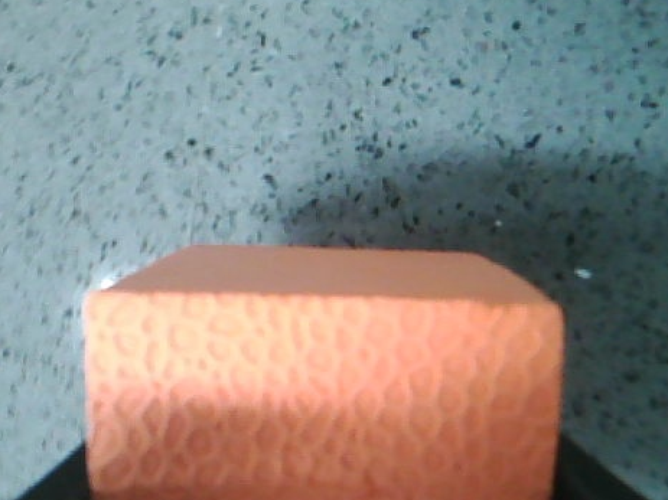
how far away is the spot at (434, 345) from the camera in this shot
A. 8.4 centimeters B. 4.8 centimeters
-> A. 8.4 centimeters
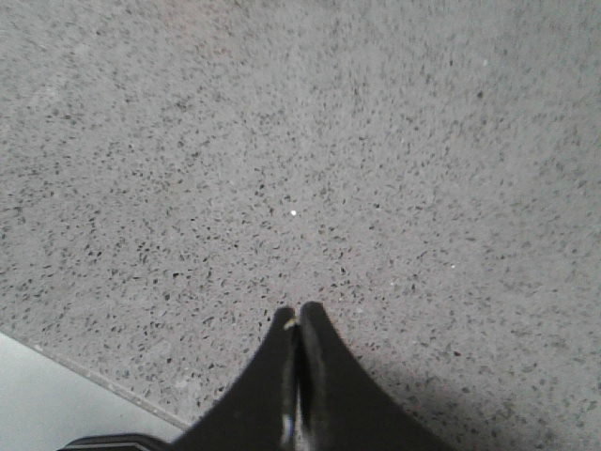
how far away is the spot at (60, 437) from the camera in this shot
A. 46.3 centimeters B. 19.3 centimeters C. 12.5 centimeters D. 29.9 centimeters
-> B. 19.3 centimeters
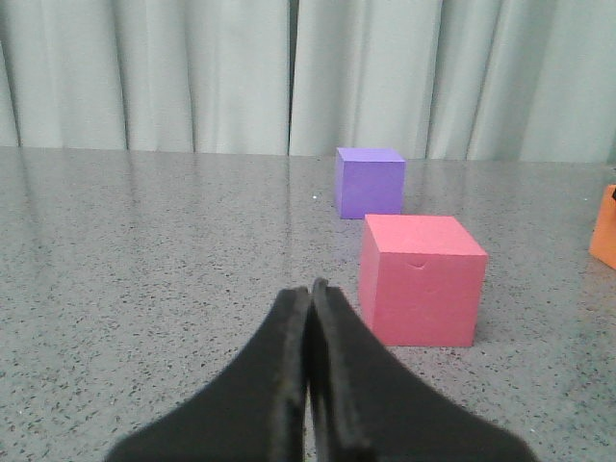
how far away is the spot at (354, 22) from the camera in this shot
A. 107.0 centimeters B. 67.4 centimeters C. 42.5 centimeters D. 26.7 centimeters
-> B. 67.4 centimeters
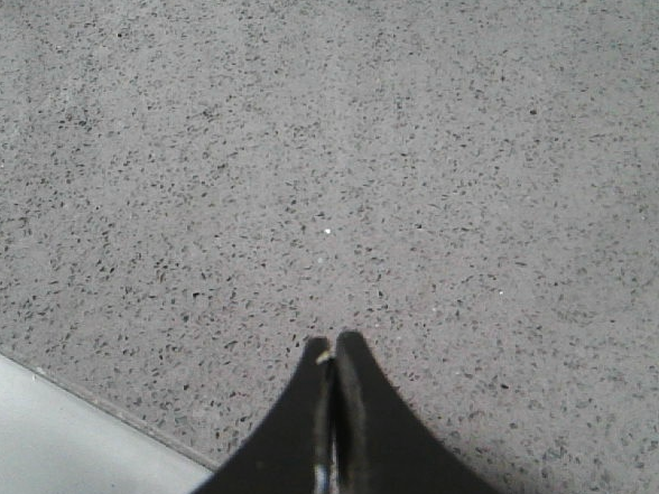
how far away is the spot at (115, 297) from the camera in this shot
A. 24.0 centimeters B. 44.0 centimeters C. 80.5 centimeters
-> A. 24.0 centimeters
